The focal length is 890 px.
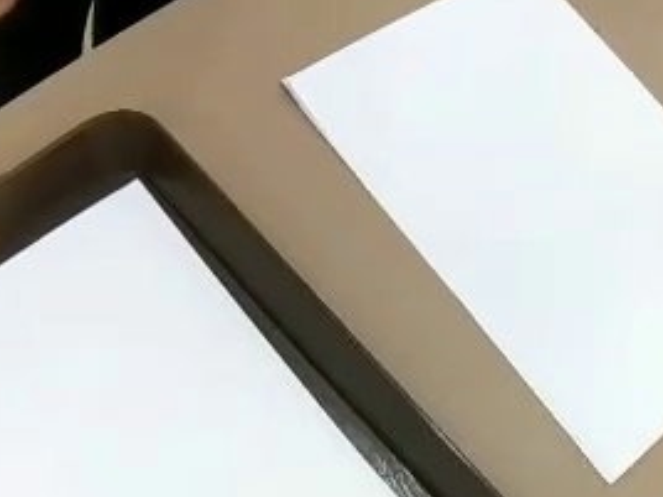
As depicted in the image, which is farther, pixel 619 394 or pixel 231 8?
pixel 231 8

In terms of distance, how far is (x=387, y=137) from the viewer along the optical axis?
0.521 m

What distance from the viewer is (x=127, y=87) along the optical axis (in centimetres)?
50.8

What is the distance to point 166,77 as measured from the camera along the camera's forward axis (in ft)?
1.691

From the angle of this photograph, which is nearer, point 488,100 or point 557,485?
point 557,485

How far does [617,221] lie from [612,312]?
0.061 m

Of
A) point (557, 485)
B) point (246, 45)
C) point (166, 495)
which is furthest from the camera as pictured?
point (246, 45)

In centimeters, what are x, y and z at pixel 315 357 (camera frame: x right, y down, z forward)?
(-0.9, 5.5, 45.3)

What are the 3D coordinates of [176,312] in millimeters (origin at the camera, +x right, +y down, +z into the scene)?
(-80, 32, 453)

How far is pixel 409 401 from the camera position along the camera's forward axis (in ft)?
1.436

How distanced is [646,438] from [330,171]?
0.771 feet

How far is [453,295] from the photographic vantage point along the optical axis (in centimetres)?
48.7

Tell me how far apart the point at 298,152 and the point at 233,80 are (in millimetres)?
60

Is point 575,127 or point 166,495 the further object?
point 575,127

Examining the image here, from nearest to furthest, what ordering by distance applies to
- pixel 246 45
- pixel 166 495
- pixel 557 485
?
pixel 166 495
pixel 557 485
pixel 246 45

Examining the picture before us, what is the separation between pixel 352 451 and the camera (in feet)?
1.434

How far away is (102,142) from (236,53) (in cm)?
10.5

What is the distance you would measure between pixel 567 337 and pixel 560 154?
120mm

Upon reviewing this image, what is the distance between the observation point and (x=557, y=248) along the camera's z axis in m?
0.510

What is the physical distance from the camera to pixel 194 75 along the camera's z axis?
51.9cm

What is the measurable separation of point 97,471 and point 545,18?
40.7 cm

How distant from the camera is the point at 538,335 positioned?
1.589 ft

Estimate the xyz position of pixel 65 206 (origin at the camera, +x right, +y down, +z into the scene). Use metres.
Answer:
(-0.143, -0.024, 0.468)
